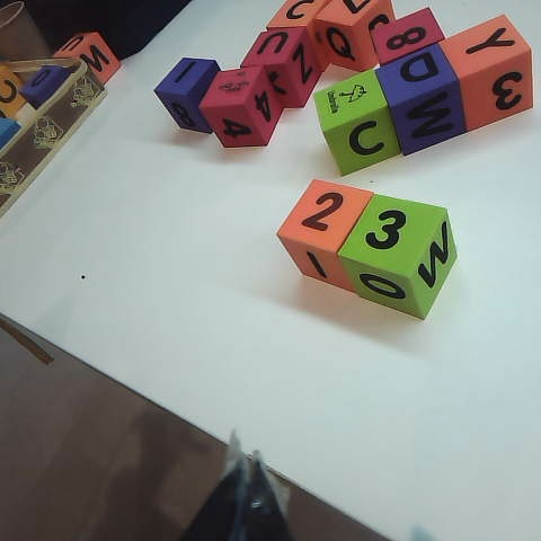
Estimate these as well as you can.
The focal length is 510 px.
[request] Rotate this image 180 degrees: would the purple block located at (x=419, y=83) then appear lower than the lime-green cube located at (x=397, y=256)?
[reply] yes
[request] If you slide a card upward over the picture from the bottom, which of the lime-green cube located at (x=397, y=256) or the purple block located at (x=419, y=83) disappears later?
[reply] the purple block
